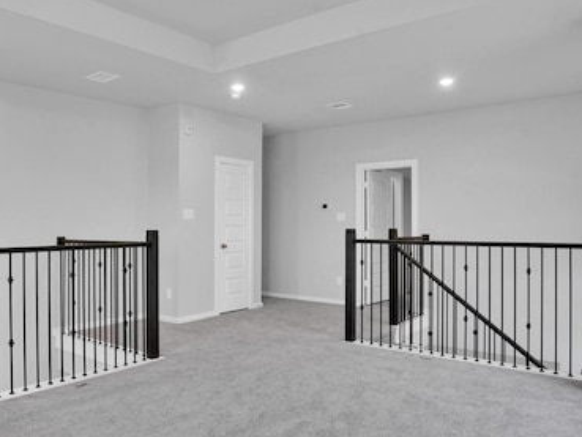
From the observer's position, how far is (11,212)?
17.1 ft

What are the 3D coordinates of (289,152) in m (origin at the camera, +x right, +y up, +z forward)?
(-0.05, 1.07, 8.52)

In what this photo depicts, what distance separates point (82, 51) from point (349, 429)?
364 centimetres

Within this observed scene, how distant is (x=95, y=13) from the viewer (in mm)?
3992

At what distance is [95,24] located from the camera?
13.1ft

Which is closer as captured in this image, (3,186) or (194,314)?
(3,186)

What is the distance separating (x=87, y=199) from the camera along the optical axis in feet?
19.5

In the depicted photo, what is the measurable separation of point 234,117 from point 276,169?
178 cm

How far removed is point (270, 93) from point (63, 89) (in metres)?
2.30

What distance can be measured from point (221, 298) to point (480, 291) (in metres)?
3.33

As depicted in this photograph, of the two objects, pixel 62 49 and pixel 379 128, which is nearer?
pixel 62 49

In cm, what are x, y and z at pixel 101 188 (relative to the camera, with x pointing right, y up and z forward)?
(-231, 36, 610)

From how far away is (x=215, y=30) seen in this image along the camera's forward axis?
185 inches

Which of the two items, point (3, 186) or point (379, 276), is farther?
point (379, 276)

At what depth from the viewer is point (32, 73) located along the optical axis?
4.91 meters

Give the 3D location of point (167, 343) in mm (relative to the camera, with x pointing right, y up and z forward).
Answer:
(-1229, -1239, 5018)

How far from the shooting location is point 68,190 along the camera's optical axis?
5.75m

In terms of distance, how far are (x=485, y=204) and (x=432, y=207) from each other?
66cm

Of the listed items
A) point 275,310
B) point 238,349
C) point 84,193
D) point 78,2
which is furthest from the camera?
point 275,310

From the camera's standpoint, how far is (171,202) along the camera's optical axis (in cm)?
630

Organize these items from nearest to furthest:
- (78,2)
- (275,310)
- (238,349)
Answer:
1. (78,2)
2. (238,349)
3. (275,310)

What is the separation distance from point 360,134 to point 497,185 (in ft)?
6.66

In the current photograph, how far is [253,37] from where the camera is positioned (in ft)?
15.7
